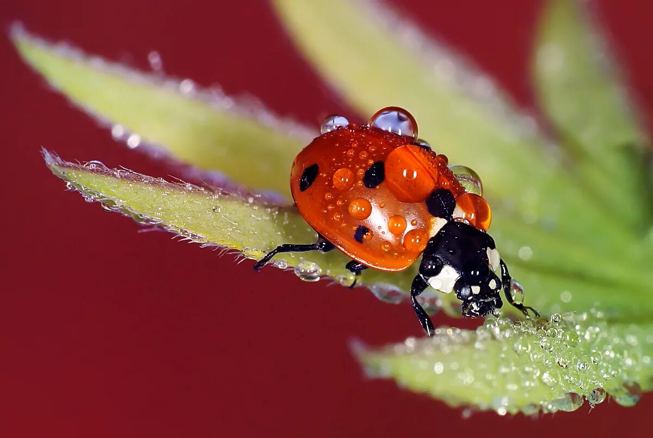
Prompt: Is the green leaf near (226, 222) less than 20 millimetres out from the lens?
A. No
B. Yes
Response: A

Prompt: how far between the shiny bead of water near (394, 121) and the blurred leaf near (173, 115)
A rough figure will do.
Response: 7 millimetres

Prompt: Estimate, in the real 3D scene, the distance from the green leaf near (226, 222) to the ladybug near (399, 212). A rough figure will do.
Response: 6 millimetres

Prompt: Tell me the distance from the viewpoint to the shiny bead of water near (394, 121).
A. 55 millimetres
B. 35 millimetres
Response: B

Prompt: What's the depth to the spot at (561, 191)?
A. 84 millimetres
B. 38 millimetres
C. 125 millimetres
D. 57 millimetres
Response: B

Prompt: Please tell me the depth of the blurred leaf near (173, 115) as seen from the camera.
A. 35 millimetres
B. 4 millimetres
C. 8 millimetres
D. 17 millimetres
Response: A

